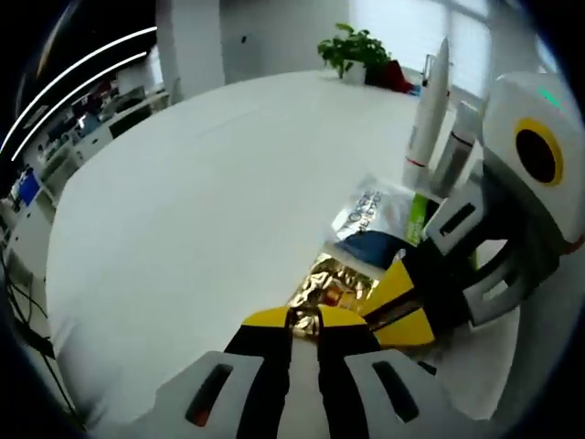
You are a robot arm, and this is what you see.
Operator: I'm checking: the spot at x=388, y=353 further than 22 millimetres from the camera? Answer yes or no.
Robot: Yes.
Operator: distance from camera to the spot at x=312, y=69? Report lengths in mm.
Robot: 2062 millimetres.
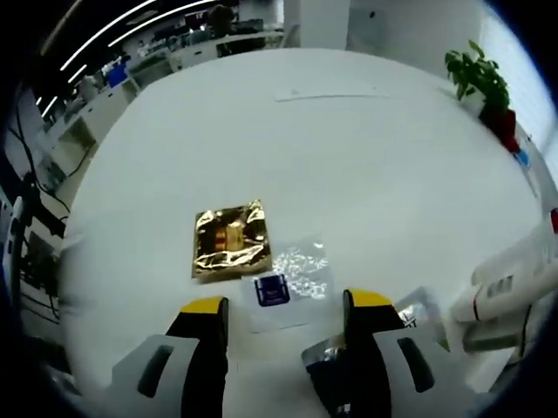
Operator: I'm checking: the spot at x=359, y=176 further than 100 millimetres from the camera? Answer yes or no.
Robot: Yes.
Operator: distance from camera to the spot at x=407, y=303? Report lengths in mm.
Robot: 108 millimetres.
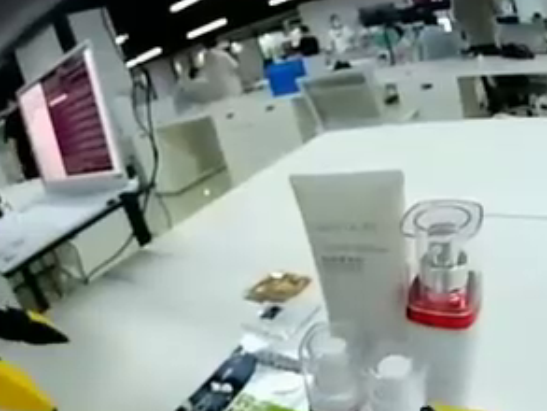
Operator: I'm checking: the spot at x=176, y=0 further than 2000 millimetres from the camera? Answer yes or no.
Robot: Yes.
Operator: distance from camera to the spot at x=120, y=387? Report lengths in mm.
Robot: 350 millimetres.
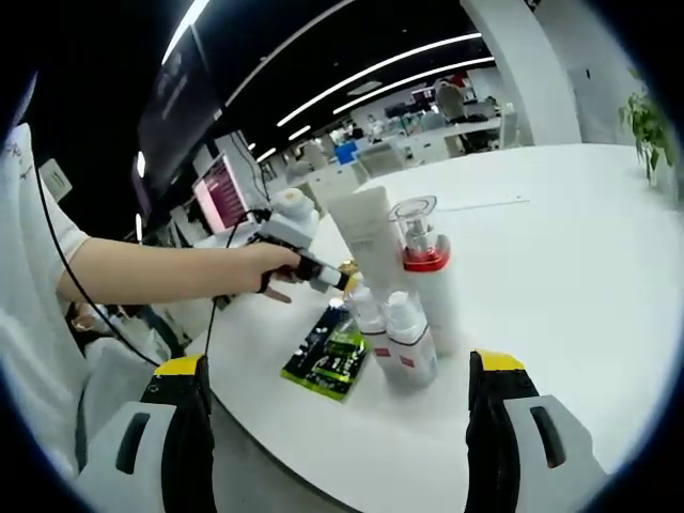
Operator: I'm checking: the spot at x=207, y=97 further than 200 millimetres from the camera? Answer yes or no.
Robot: Yes.
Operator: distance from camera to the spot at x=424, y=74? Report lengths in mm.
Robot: 3718 millimetres.
